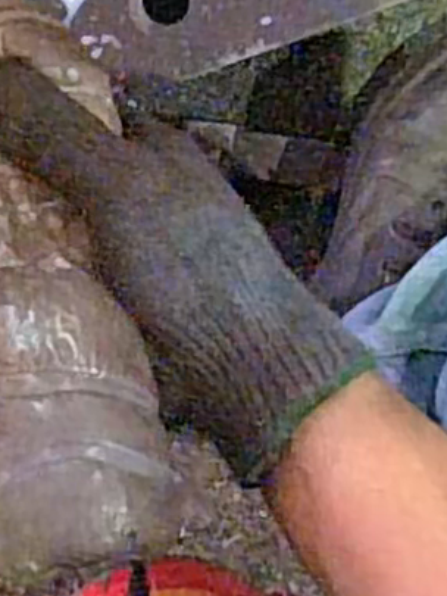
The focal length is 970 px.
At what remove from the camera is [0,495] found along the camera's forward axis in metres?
0.28

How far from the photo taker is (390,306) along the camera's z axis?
46.3cm

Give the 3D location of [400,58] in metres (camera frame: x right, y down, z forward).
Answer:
(0.111, -0.152, 0.613)

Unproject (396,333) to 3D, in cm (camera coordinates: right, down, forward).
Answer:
(7.9, 1.5, 46.4)

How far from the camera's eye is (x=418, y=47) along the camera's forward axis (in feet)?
2.01

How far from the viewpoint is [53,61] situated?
32.1 cm

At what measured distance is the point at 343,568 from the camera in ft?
1.02

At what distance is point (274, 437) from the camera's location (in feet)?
1.02

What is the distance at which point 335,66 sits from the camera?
61.3 cm

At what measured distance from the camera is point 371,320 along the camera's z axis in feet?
1.53

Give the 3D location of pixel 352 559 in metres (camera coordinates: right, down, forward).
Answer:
(0.038, 0.078, 0.308)

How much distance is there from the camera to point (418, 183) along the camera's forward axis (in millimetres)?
536
